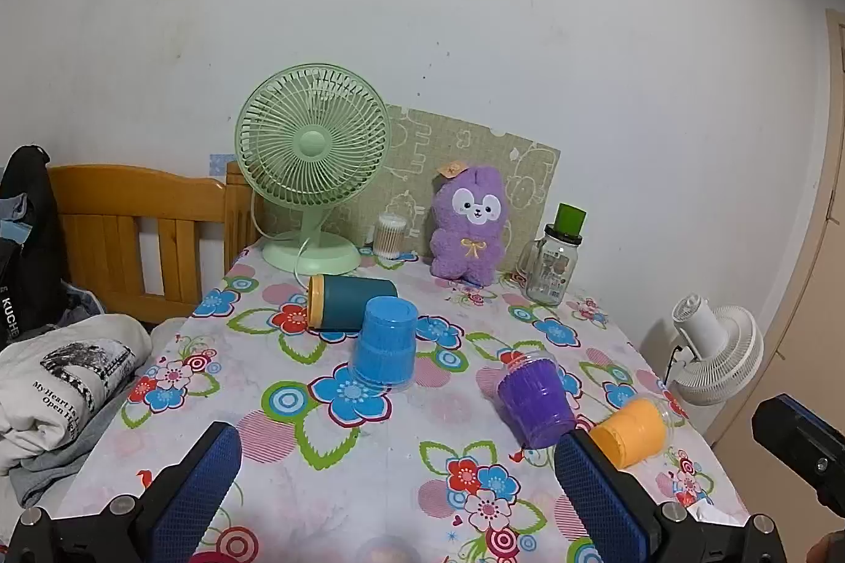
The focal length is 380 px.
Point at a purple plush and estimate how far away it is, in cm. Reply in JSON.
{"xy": [469, 224], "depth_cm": 64.7}
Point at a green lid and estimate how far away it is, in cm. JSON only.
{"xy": [569, 219], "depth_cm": 60.1}
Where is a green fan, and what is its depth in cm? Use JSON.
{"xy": [313, 159], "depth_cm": 47.0}
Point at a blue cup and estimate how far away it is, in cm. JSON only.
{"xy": [384, 342], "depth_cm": 37.2}
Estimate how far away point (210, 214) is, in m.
0.670
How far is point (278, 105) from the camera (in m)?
0.434
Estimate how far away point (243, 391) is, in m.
0.348
